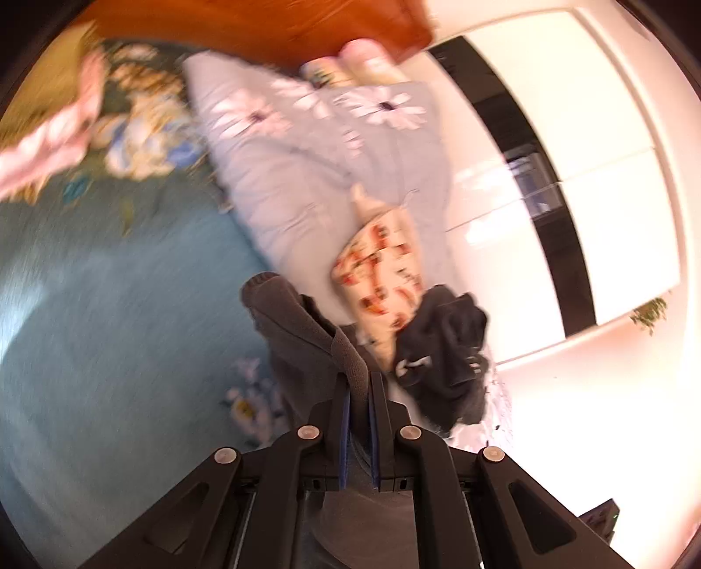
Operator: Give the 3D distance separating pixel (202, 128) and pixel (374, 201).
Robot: approximately 44.9 cm
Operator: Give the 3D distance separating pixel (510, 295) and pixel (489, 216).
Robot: approximately 54.6 cm
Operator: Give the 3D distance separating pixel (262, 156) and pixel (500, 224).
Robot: approximately 148.7 cm
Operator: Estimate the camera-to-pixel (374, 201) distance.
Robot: approximately 65.0 cm
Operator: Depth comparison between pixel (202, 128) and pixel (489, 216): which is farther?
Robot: pixel (489, 216)
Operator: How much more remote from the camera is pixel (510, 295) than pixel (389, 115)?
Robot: approximately 92.5 cm
